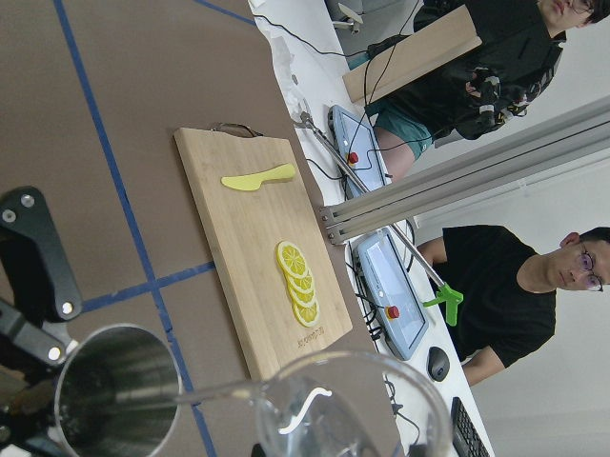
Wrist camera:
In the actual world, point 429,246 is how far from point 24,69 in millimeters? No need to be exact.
Best guess: 1460 mm.
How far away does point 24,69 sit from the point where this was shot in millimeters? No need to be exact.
That's 413 mm.
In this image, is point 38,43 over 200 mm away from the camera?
Yes.
